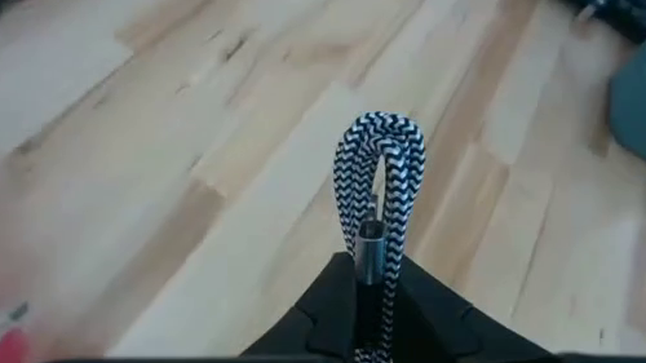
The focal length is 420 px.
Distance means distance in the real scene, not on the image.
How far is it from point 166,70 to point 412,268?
296 millimetres

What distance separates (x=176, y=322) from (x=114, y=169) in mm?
112

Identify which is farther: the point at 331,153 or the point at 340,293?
the point at 331,153

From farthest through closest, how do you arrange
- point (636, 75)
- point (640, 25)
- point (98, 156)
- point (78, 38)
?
point (640, 25), point (636, 75), point (78, 38), point (98, 156)

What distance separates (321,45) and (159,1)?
14.0 centimetres

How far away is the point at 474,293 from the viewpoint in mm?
314

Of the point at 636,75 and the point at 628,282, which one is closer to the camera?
the point at 628,282

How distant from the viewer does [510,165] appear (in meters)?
0.379

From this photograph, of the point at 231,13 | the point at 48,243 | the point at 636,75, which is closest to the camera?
the point at 48,243

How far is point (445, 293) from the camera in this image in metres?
0.079

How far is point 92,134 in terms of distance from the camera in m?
0.294

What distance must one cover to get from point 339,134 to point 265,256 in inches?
4.72

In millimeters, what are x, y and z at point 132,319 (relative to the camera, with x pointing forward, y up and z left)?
(250, -83, 115)

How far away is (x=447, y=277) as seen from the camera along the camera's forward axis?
31.4 cm

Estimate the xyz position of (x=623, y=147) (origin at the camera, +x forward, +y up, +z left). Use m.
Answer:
(0.429, 0.035, -0.316)

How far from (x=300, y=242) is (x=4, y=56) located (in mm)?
247

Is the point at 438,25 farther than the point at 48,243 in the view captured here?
Yes

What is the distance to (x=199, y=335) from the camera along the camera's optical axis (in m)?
0.255

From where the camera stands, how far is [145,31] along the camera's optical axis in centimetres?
34.3

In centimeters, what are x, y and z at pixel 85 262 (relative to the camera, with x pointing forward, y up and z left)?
(25.7, -5.0, 14.6)

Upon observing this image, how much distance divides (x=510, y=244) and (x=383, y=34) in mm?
229

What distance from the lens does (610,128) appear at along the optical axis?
43.5 centimetres

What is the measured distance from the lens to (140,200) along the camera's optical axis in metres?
0.282
